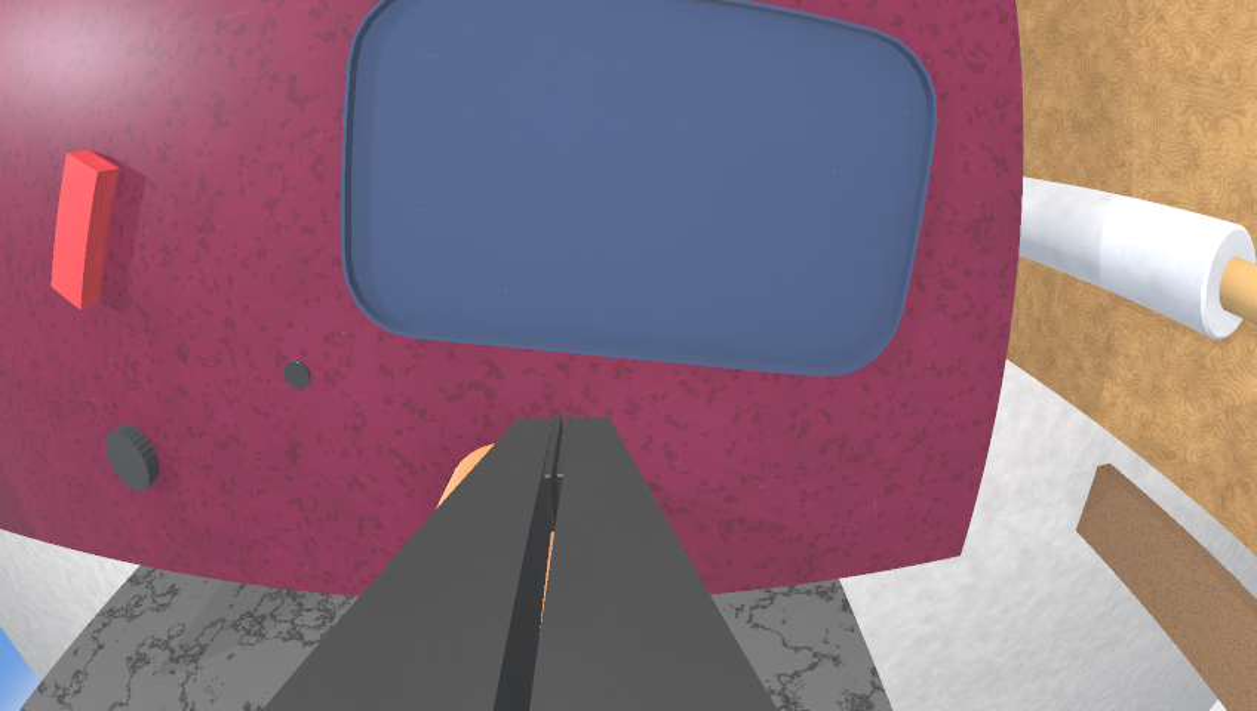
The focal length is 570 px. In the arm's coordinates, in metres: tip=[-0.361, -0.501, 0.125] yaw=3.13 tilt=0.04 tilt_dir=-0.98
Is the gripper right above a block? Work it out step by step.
Block: pixel (83, 227)
Where the gripper would land: (605, 251)
Offset right in the image ≈ -0.337 m
Offset up in the image ≈ 0.048 m
Image right, in the arm's axes = (cos(yaw), sin(yaw)) = (cos(3.13), sin(3.13)) = (-1.000, 0.012)
Image up, in the arm's axes = (-sin(yaw), cos(yaw)) = (-0.012, -1.000)
Move = offset right × image right + offset up × image up = -0.337 × (-1.000, 0.012) + 0.048 × (-0.012, -1.000) = (0.336, -0.052) m
Goal = tip + move = (-0.361, -0.501) + (0.336, -0.052) = (-0.025, -0.553) m
Distance to move = √(0.336² + (-0.052)²) = 0.340 m
Lined up (within 0.02 m)? 0.340 ≥ 0.02, so no
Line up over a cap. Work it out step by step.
Cap: pixel (132, 456)
Where the gripper would land: (605, 251)
Offset right in the image ≈ -0.360 m
Offset up in the image ≈ -0.122 m
Image right, in the arm's axes = (cos(yaw), sin(yaw)) = (cos(3.13), sin(3.13)) = (-1.000, 0.012)
Image up, in the arm's axes = (-sin(yaw), cos(yaw)) = (-0.012, -1.000)
Move = offset right × image right + offset up × image up = -0.360 × (-1.000, 0.012) + (-0.122) × (-0.012, -1.000) = (0.361, 0.118) m
Goal = tip + move = (-0.361, -0.501) + (0.361, 0.118) = (0.000, -0.383) m
Distance to move = √(0.361² + 0.118²) = 0.380 m
Lined up to begin with (within 0.02 m)? 0.380 ≥ 0.02, so no
